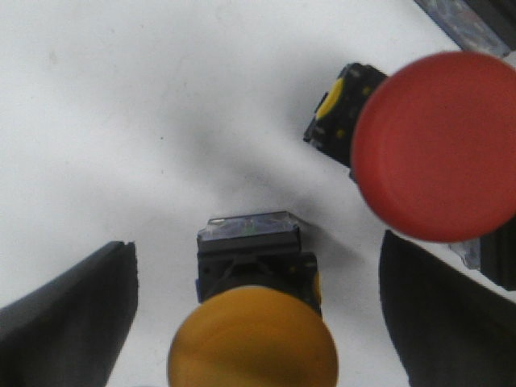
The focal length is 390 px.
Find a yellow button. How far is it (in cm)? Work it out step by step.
Pixel: (251, 336)
Edges: (175, 337), (330, 337)
Apparent size = 330 - 175 = 155 px
Real size: about 3.5 cm
Depth = focal length * real size / apparent size = 390 * 3.5 / 155 = 8.8 cm
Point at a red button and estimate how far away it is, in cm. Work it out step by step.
Pixel: (434, 147)
Edges: (433, 55), (433, 240)
Apparent size = 240 - 55 = 185 px
Real size: about 3.7 cm
Depth = focal length * real size / apparent size = 390 * 3.7 / 185 = 7.8 cm
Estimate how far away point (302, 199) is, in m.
0.16
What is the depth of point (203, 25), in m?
0.15
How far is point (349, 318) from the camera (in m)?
0.17
